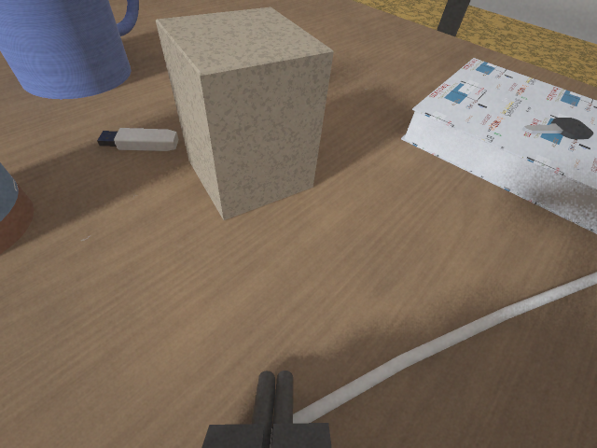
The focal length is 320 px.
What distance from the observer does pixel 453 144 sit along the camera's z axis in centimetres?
23.2

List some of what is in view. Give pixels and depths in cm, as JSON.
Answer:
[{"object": "box", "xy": [247, 103], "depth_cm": 14.0}, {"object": "key", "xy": [562, 128], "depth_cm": 22.7}, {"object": "book", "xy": [498, 143], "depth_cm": 21.4}, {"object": "mug", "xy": [65, 46], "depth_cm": 23.1}, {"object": "plug", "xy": [140, 139], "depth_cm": 21.6}]

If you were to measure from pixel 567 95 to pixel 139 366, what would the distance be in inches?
14.45

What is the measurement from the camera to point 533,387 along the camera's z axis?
14.0 cm

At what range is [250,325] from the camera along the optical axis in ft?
0.487

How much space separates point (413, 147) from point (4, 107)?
0.318 meters

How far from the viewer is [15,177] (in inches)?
7.75

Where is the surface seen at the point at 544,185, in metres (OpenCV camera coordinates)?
(0.163, -0.026, 0.209)

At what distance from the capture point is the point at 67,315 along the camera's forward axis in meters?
0.145

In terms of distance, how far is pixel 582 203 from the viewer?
0.200 m

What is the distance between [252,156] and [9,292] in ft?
0.434

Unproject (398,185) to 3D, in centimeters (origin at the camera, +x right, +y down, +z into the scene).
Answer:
(7.0, -2.7, 22.0)

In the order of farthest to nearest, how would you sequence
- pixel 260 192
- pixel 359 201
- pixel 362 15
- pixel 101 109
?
pixel 362 15
pixel 101 109
pixel 359 201
pixel 260 192

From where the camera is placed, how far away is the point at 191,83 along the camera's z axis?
0.136 metres

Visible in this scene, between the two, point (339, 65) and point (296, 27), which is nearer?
point (296, 27)

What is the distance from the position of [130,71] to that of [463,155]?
29.6cm

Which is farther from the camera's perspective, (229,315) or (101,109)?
(101,109)

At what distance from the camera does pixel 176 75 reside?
0.155 m
